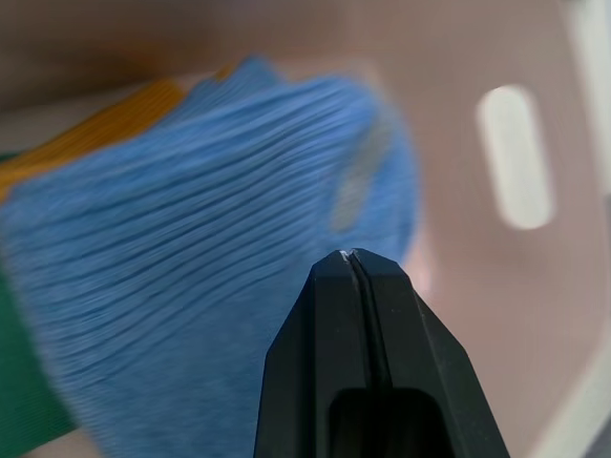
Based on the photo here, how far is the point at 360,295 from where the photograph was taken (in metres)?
0.072

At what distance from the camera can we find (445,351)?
0.209 ft

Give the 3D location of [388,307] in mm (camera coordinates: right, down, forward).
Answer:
(14, 13, 68)

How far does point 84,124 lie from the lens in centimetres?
11.3

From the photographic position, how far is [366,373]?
60 millimetres

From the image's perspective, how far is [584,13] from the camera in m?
0.368

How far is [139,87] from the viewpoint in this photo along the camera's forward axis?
0.415ft

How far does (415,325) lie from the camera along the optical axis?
66mm

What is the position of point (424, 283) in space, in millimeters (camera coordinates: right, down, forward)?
(62, 28, 214)

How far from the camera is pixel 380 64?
18.2cm

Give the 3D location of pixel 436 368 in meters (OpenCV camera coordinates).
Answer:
(0.019, 0.020, 0.060)

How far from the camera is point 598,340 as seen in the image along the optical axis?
171 mm
